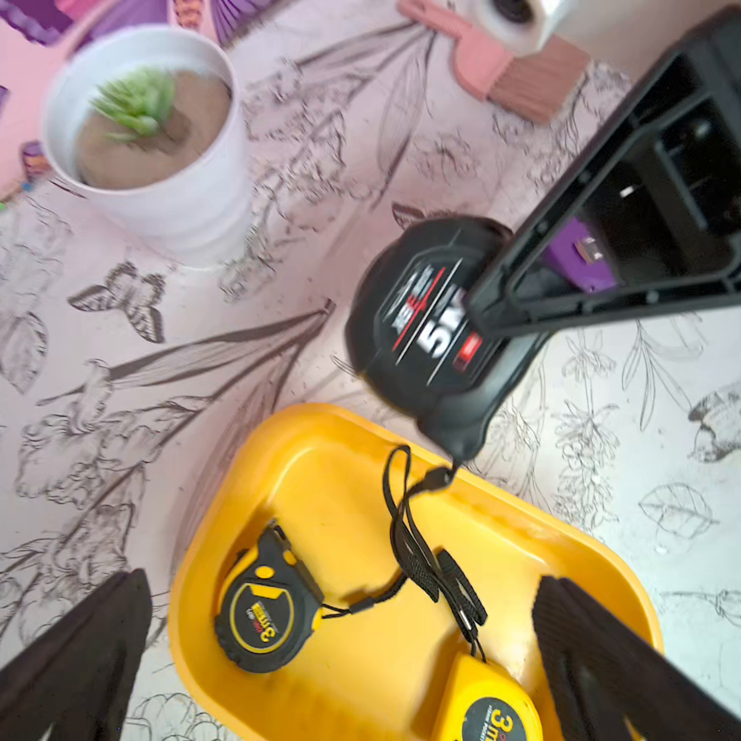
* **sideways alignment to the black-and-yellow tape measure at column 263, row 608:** Left: 5 centimeters
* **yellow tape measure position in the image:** column 488, row 706
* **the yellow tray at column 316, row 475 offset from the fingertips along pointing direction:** 18 centimeters
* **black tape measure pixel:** column 412, row 333
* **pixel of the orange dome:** Not in this picture
